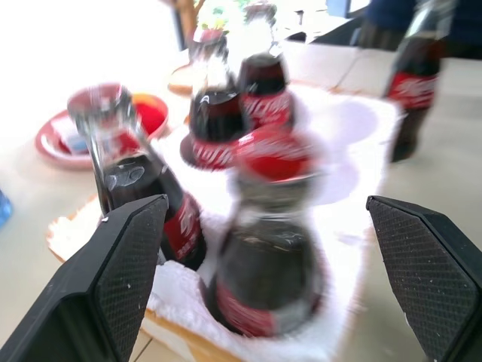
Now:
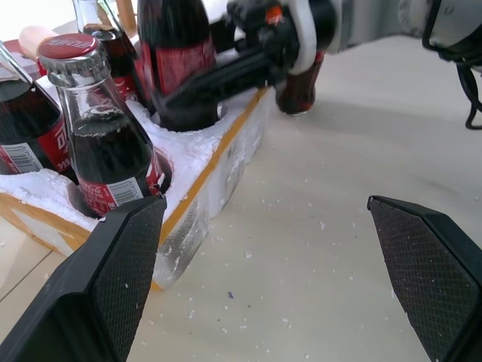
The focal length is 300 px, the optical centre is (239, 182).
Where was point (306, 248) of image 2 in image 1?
hidden
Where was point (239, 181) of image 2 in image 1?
hidden
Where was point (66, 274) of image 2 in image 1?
on the gripper
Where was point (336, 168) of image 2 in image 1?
[466, 229]
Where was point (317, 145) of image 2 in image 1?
[432, 199]
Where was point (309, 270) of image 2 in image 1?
out of view
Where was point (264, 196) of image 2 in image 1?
hidden
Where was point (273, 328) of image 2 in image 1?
out of view
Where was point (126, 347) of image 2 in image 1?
on the gripper
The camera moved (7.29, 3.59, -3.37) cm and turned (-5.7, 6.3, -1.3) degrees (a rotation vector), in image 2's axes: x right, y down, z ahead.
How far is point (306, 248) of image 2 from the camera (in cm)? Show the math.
Match in image 1: hidden, so can't triangulate
Depth by eye ≈ 26.9 cm
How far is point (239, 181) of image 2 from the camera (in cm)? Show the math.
Match in image 1: hidden, so can't triangulate
Depth by eye ≈ 32.3 cm
